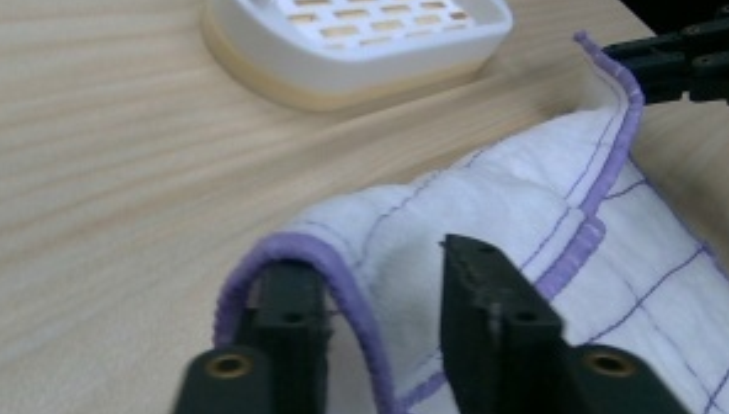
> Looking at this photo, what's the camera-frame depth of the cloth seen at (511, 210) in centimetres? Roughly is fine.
Approximately 19cm
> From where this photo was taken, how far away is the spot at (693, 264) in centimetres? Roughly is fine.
Approximately 26cm
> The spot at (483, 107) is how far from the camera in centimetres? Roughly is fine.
Approximately 26cm
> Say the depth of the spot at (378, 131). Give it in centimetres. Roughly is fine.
Approximately 21cm
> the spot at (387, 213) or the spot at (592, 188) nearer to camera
The spot at (387, 213)
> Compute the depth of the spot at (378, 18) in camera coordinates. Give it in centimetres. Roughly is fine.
Approximately 24cm
